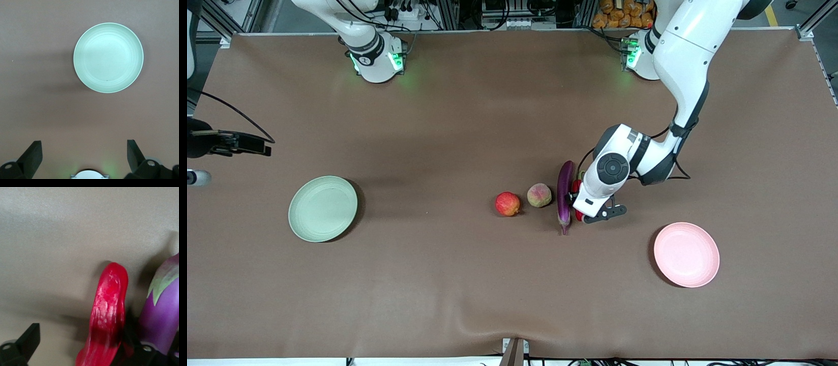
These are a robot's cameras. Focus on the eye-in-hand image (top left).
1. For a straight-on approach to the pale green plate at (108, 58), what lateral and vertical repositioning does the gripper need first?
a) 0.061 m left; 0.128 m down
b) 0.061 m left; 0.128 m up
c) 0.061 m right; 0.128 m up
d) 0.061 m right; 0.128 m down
c
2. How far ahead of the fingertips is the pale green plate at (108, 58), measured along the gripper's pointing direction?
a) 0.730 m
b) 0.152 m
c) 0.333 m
c
